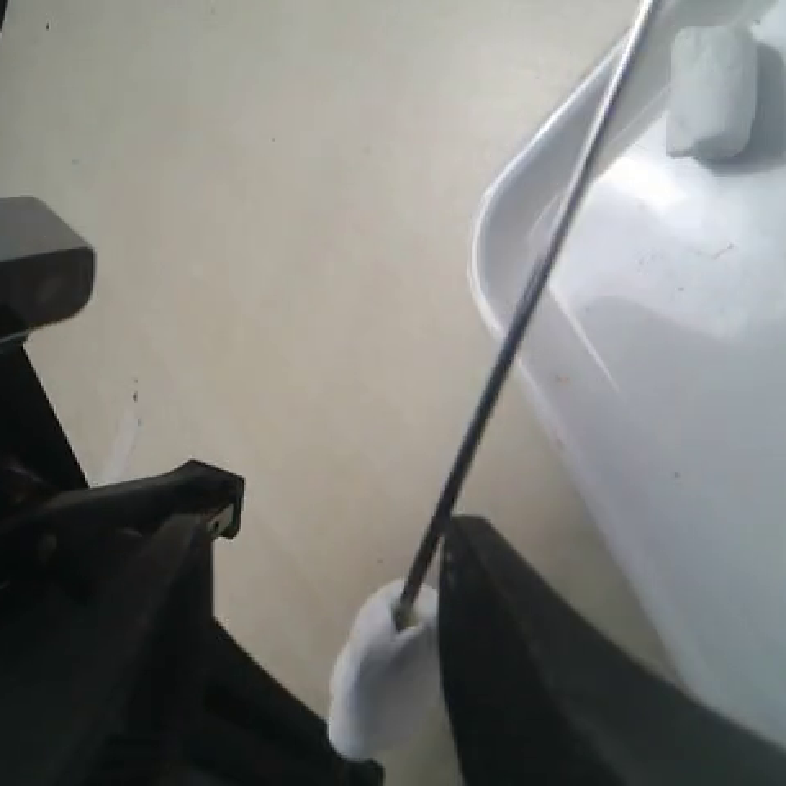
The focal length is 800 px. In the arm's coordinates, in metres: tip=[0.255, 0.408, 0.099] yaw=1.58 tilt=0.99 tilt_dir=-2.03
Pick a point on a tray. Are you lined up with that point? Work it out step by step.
Tray: pixel (727, 411)
Spot straight below the gripper: (710, 513)
Error right in the image ≈ 0.003 m
Error up in the image ≈ 0.024 m
Image right, in the arm's axes = (cos(yaw), sin(yaw)) = (cos(1.58), sin(1.58)) = (-0.009, 1.000)
Image up, in the arm's axes = (-sin(yaw), cos(yaw)) = (-1.000, -0.009)
Move = error right · image right + error up · image up = 0.003 · (-0.009, 1.000) + 0.024 · (-1.000, -0.009) = (-0.024, 0.003) m
New position = tip + move = (0.255, 0.408) + (-0.024, 0.003) = (0.231, 0.411) m
Length of the move = √((-0.024)² + 0.003²) = 0.024 m
Lined up (within 0.02 m)? 0.024 ≥ 0.02, so no
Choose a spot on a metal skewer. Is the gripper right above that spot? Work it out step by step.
Metal skewer: pixel (513, 336)
Spot straight below the gripper: (710, 513)
Error right in the image ≈ -0.050 m
Error up in the image ≈ 0.042 m
Image right, in the arm's axes = (cos(yaw), sin(yaw)) = (cos(1.58), sin(1.58)) = (-0.009, 1.000)
Image up, in the arm's axes = (-sin(yaw), cos(yaw)) = (-1.000, -0.009)
Move = error right · image right + error up · image up = -0.050 · (-0.009, 1.000) + 0.042 · (-1.000, -0.009) = (-0.042, -0.050) m
New position = tip + move = (0.255, 0.408) + (-0.042, -0.050) = (0.213, 0.358) m
Length of the move = √((-0.042)² + (-0.050)²) = 0.065 m
Lined up (within 0.02 m)? 0.065 ≥ 0.02, so no
